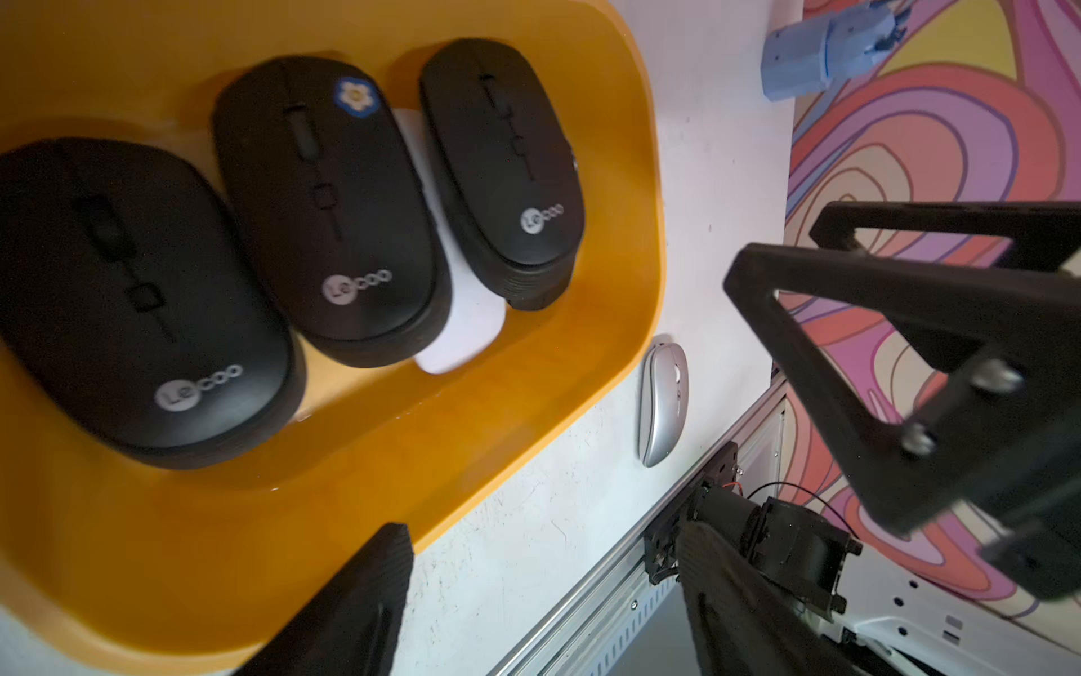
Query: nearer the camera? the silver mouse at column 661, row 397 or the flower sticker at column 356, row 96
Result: It looks like the flower sticker is nearer.
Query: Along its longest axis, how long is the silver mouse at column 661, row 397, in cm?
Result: My estimate is 11.0 centimetres.
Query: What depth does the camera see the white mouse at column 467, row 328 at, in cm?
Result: Maybe 18.4 centimetres.
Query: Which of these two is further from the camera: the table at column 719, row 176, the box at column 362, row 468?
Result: That's the table.
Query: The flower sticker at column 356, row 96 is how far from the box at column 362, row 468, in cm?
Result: ~13.8 centimetres
